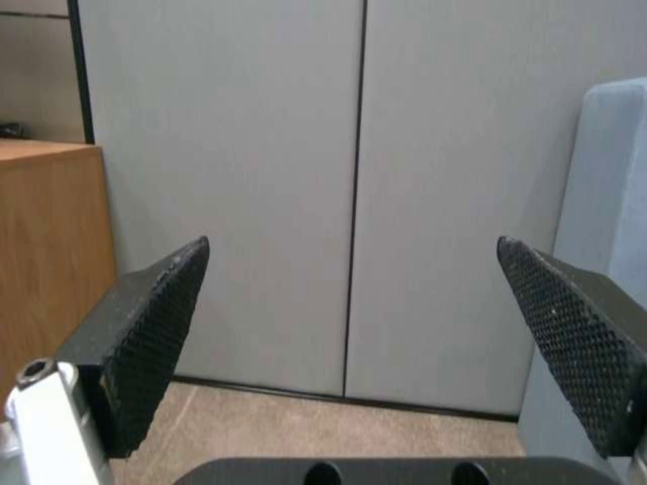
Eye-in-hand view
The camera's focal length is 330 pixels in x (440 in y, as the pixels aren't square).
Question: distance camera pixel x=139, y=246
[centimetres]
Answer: 73.4 cm

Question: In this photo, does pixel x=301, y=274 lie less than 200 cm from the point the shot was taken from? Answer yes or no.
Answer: Yes

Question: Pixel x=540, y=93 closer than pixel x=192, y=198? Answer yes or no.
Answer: Yes

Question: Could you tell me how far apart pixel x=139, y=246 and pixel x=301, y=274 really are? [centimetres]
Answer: 36.8 cm

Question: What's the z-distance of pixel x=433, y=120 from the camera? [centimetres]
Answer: 61.4 cm

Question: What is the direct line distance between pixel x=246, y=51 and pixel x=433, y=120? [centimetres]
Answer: 36.5 cm

